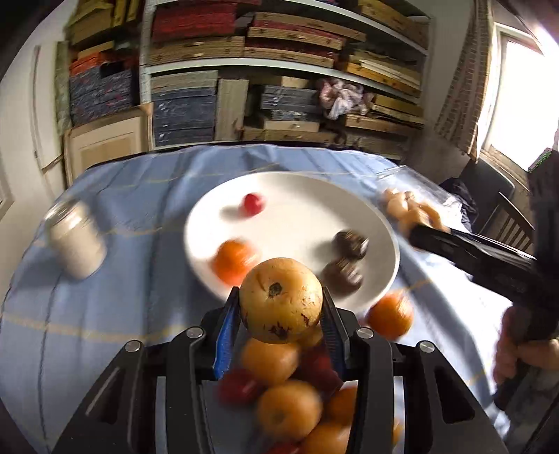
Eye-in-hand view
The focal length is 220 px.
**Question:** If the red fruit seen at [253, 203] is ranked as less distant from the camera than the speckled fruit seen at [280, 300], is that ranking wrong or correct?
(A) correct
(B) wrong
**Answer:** (B)

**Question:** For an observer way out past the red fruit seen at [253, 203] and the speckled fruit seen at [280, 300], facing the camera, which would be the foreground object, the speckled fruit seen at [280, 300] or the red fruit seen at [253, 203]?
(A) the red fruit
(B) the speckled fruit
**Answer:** (A)

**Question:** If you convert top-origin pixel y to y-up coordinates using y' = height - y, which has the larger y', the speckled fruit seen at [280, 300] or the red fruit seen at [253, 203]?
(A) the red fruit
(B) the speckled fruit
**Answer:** (A)

